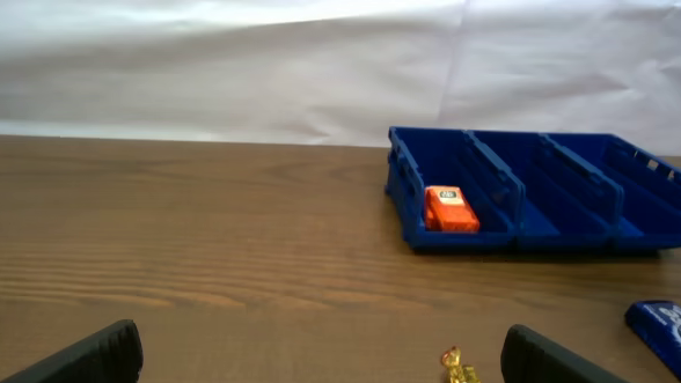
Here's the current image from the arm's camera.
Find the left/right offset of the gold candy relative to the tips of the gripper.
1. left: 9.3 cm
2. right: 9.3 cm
2.
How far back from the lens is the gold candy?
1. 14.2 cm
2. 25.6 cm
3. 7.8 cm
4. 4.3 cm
2.
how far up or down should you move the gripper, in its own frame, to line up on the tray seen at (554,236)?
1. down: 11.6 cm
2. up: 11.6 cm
1.
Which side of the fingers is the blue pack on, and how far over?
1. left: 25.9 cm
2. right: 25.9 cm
2.
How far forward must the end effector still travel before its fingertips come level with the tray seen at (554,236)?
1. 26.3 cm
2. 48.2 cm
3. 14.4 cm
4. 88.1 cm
1.
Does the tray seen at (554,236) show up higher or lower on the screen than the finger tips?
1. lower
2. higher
2.
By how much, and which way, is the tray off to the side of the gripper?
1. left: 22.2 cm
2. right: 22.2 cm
2.
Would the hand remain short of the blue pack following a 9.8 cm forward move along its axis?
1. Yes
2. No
1.
